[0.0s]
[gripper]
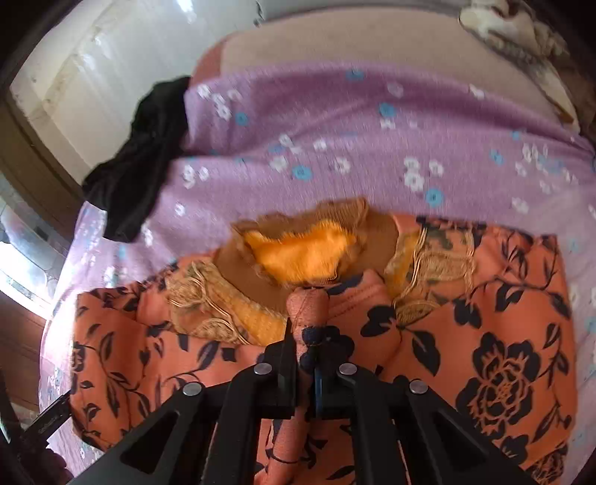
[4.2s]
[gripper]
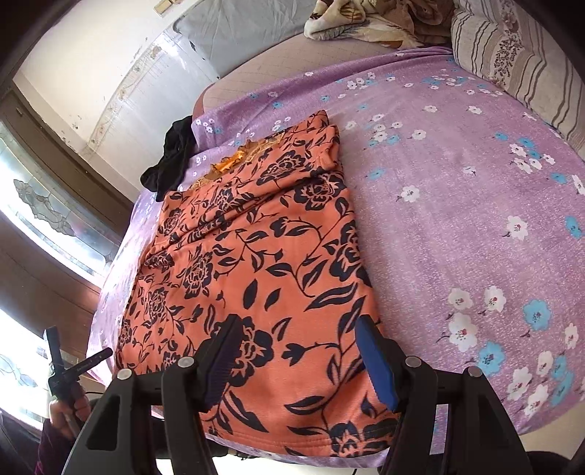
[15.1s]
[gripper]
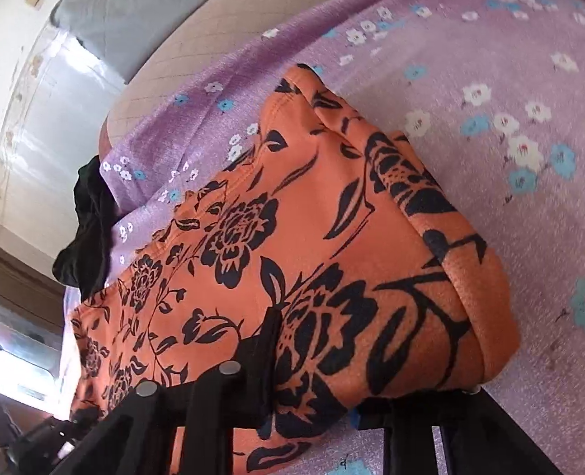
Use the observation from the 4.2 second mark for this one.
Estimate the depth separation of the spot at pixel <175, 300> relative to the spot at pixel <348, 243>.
about 9 cm
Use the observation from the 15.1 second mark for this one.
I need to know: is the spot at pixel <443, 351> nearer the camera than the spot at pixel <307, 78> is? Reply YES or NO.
YES
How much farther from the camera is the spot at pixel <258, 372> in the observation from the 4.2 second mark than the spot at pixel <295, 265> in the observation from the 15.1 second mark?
4 cm
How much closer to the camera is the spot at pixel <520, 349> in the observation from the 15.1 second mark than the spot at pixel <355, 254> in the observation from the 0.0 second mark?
7 cm
